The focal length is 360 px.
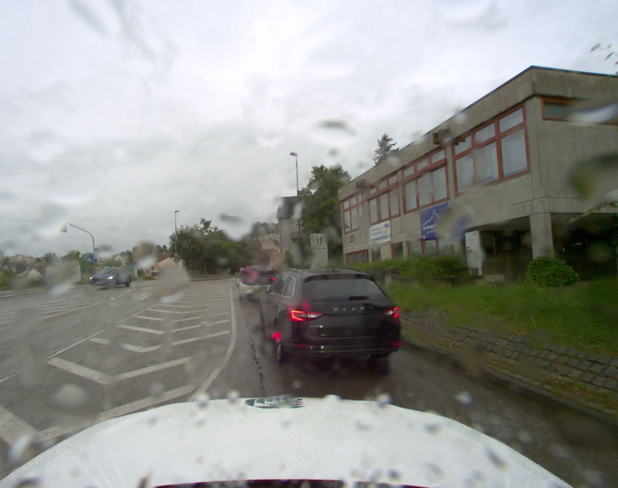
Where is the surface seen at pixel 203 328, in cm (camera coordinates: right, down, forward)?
(-262, 206, 848)

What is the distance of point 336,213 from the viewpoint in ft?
99.5

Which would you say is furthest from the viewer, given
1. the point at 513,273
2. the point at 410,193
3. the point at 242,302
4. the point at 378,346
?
the point at 410,193

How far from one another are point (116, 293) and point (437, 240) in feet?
61.1

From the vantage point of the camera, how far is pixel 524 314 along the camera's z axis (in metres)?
5.79

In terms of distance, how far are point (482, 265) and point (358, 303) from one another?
14.0 m

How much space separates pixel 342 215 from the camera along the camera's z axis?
2767cm

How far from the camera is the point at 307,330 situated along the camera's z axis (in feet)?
15.0

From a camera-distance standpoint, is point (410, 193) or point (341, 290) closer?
point (341, 290)

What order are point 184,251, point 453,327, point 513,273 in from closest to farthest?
point 453,327 → point 513,273 → point 184,251

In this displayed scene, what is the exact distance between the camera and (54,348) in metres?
6.42

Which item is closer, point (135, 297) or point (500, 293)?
point (500, 293)

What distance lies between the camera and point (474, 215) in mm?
15719

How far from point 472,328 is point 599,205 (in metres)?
2.80

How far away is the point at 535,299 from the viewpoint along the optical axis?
607 cm

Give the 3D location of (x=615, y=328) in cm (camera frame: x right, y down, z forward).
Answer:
(349, 98, 451)

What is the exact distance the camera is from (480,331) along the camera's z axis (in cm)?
589

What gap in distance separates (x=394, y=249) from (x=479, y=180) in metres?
6.80

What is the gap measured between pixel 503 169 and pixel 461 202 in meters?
2.25

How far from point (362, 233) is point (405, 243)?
4861 mm

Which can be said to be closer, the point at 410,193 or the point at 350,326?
the point at 350,326

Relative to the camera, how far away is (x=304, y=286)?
15.1 ft

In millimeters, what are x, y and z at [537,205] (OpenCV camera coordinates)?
(7621, -1255, 13165)
